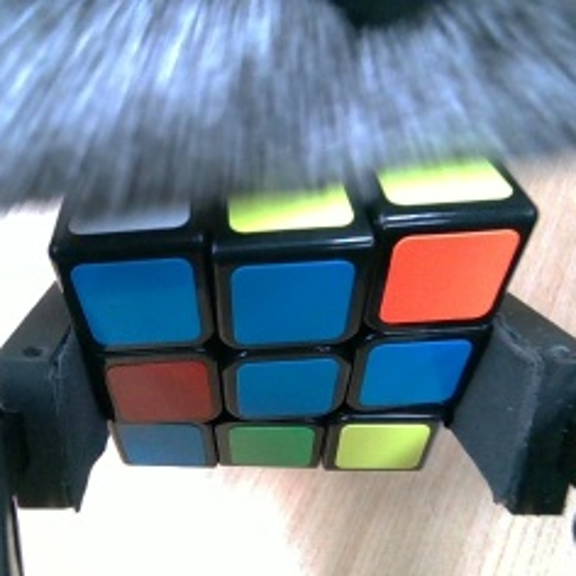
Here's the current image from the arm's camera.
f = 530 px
the colour cube near 281,311 width estimate - 5.9cm
the colour cube near 281,311 camera distance - 7.3cm
